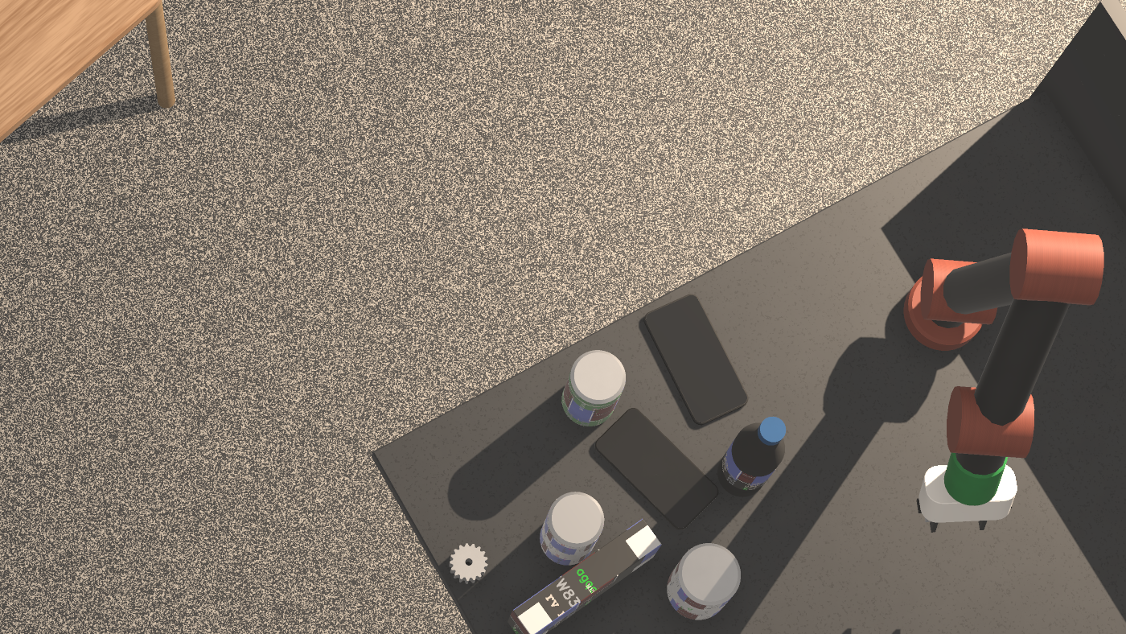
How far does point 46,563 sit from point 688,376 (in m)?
1.263

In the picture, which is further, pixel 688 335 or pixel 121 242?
pixel 121 242

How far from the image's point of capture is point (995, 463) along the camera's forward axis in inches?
118.57

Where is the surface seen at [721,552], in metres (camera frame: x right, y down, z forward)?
(0.185, 0.275, 3.157)

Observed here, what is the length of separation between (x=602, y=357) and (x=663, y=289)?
44.38 inches

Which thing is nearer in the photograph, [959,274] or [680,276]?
[959,274]

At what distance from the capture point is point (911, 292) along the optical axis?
131.82 inches

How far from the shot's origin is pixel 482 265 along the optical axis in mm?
4297

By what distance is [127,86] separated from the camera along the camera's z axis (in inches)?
170.23

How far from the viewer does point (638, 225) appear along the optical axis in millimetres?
4339

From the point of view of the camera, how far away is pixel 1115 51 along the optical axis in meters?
3.237

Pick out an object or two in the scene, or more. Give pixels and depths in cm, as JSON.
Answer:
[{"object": "gear", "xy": [463, 568], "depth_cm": 321.4}]

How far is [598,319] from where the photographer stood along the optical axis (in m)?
4.290

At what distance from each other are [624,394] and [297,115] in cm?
121.5

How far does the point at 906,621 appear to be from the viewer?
3.268m

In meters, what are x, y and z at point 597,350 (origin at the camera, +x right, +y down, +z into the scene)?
(0.041, 0.040, 3.201)

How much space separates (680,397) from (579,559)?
248 mm
